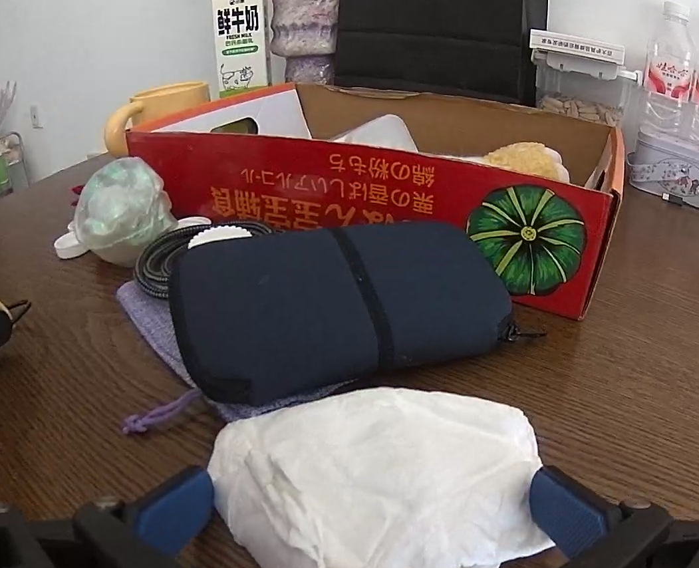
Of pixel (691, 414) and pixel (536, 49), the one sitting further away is pixel (536, 49).
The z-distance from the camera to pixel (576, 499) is 95 millimetres.
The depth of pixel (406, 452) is 123 millimetres.
